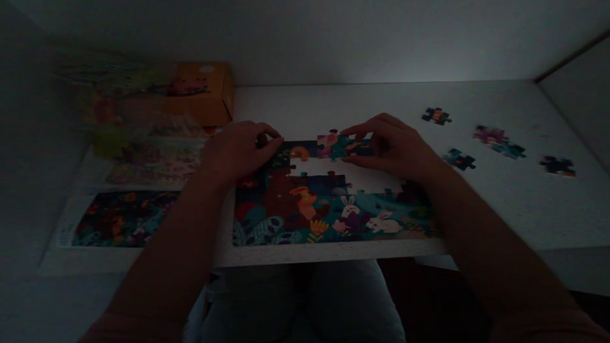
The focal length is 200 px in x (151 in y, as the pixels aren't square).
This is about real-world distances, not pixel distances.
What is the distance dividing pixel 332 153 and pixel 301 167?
63 mm

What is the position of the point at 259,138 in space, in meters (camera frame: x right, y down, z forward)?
(-0.078, -0.072, 0.354)

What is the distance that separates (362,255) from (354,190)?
12.7 centimetres

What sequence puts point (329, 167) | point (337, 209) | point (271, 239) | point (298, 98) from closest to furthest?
1. point (271, 239)
2. point (337, 209)
3. point (329, 167)
4. point (298, 98)

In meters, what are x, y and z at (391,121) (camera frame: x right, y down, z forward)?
(0.119, -0.090, 0.299)

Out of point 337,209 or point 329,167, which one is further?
point 329,167

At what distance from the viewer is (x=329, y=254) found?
0.905 ft

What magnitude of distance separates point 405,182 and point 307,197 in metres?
0.164

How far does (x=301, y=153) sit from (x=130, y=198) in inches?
11.30

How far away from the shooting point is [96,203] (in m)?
0.295

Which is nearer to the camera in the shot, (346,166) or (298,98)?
(346,166)

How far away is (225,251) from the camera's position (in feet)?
0.887

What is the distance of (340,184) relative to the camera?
0.333 metres

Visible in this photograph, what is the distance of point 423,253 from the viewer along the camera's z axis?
28.4cm

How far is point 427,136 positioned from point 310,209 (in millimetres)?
283

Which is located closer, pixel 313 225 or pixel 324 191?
pixel 313 225

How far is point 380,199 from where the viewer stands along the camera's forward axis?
323 mm

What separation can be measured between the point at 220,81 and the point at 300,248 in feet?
1.233

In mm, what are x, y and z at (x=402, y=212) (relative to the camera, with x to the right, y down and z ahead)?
(149, 84, 312)

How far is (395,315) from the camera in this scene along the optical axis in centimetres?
37.7

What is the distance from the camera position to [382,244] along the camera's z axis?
0.286m

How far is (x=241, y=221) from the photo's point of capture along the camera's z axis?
29.3cm

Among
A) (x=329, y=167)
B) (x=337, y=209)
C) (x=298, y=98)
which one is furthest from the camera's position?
(x=298, y=98)
